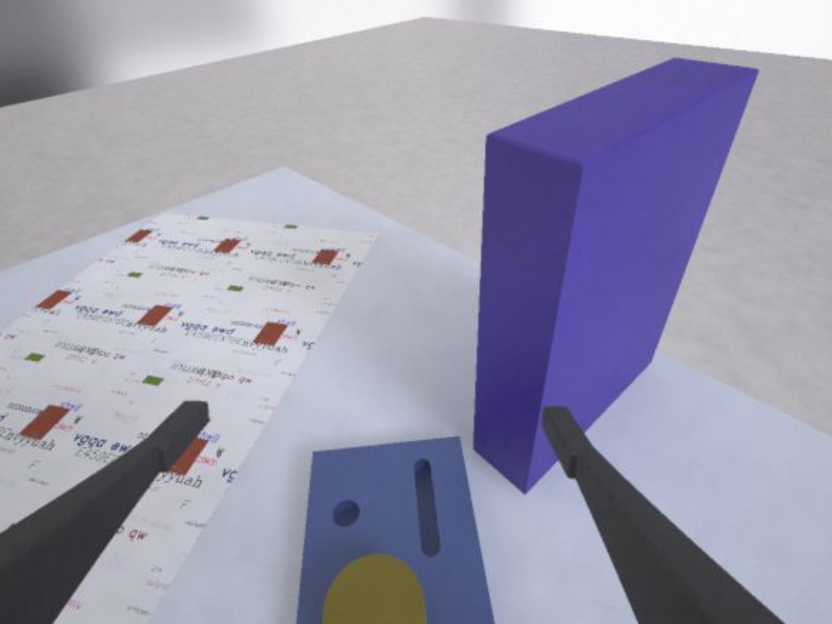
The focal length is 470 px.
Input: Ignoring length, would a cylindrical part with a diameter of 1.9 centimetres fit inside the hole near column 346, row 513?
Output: No.
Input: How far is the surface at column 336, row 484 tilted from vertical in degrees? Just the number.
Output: 90
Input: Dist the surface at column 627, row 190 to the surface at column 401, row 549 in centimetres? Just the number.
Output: 15.2
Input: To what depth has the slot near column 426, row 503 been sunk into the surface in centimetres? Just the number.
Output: 0.8
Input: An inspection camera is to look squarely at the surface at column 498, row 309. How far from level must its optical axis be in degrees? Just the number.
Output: 0
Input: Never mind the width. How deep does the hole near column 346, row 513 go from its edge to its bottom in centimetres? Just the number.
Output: 0.7
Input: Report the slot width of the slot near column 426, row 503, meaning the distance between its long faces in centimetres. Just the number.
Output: 0.7
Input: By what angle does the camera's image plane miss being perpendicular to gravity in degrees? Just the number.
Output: 49
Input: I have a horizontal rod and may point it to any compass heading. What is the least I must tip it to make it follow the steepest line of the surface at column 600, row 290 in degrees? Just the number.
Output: 90
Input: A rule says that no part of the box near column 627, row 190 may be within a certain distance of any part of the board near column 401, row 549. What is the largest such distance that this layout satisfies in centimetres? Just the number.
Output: 0.6
